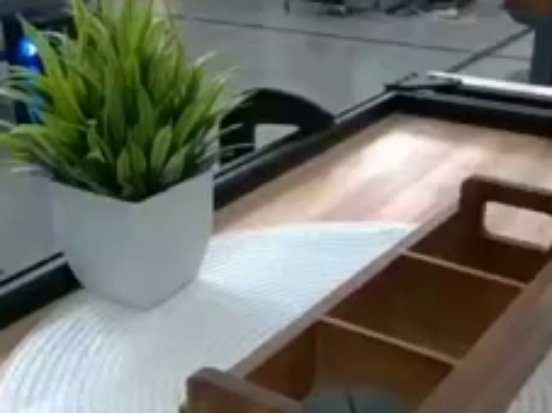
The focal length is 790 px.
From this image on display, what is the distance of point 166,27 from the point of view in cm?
41.0

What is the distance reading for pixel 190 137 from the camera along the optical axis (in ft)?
1.347

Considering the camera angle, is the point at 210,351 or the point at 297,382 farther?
the point at 210,351

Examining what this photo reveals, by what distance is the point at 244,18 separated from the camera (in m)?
5.270

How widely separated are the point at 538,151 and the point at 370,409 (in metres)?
0.634

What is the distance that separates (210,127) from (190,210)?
4.7 centimetres

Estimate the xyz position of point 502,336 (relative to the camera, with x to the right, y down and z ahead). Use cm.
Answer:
(9.3, 5.4, 31.9)

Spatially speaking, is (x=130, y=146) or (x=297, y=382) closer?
(x=297, y=382)

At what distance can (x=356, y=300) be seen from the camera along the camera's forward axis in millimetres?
357

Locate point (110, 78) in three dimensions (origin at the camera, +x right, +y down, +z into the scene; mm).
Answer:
(-78, -60, 385)

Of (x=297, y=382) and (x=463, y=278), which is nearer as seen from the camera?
(x=297, y=382)

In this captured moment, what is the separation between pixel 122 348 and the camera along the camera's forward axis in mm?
402

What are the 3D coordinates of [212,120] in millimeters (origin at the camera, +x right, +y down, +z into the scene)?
(-33, -44, 422)

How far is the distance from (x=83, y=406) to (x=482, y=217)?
241mm

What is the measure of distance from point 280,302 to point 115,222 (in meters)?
0.103

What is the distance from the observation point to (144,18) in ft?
1.294

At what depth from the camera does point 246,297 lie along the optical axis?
44.9 centimetres

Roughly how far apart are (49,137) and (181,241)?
93mm

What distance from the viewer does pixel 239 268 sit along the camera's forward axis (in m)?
0.481

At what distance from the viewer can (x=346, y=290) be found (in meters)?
0.353

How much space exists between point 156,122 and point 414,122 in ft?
1.380
